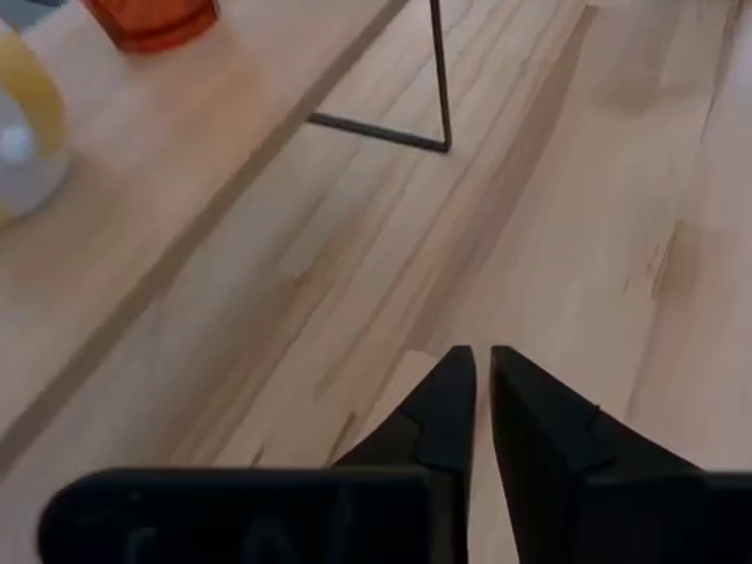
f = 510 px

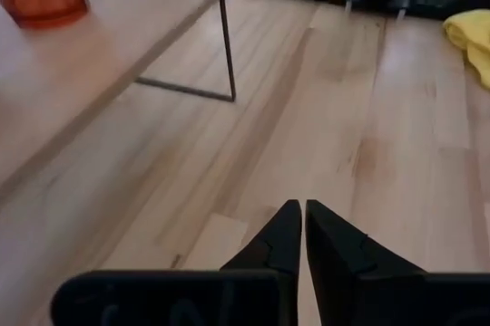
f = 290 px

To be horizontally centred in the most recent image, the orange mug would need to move right.
